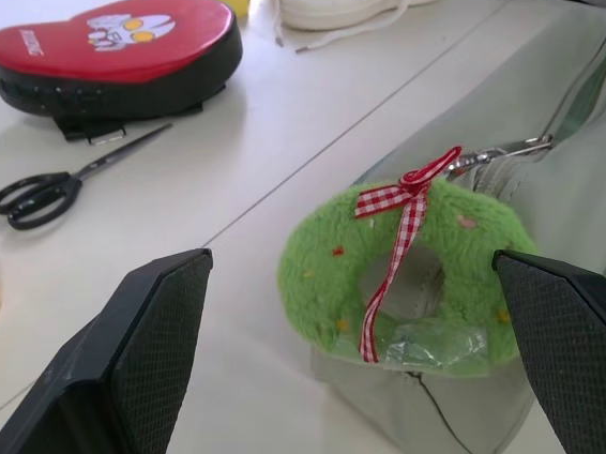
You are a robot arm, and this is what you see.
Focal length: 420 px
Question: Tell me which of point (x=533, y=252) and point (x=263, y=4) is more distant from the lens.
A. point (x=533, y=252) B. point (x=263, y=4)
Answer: B.

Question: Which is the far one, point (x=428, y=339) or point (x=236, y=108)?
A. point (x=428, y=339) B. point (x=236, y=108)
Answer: B.

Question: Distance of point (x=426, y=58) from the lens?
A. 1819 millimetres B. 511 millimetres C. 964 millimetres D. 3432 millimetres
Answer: B.

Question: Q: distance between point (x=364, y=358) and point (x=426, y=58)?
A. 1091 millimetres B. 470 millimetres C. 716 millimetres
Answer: B.

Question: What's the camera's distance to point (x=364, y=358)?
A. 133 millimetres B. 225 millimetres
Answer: A.

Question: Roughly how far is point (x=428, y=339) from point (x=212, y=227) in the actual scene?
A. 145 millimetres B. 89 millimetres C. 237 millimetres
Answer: C.

